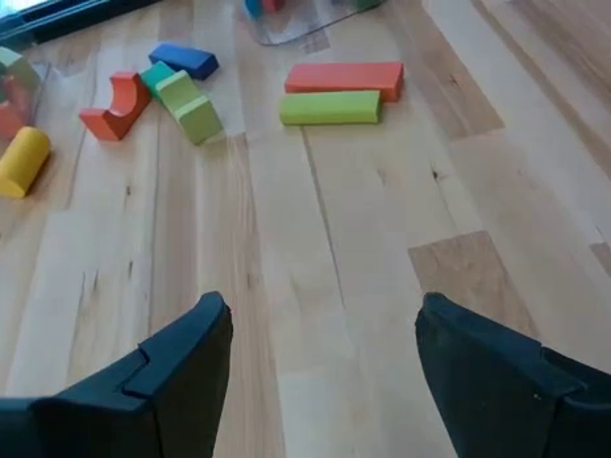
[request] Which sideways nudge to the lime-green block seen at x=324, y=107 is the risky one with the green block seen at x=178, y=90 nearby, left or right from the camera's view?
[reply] left
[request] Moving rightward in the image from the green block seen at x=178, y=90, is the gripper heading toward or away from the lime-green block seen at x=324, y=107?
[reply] toward
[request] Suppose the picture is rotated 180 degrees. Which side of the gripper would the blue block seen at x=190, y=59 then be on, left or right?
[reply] right
